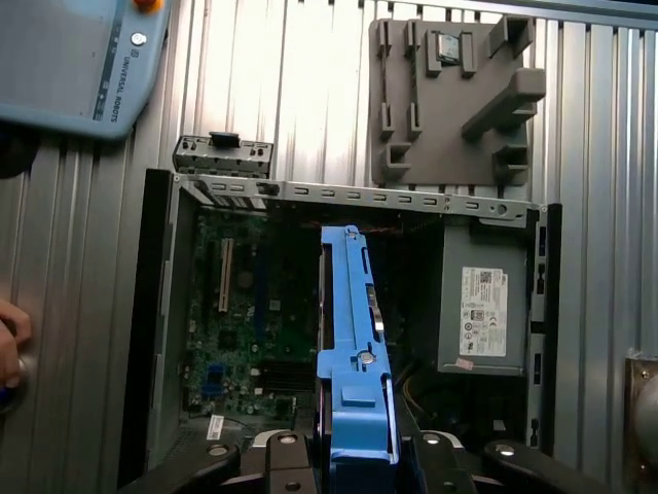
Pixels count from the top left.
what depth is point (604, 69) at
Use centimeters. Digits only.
55.7
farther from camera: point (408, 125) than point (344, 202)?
Yes.
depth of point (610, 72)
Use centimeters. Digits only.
55.7
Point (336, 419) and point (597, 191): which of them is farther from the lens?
point (597, 191)
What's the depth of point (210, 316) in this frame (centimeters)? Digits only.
47.7
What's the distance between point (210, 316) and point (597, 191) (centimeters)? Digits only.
53.1
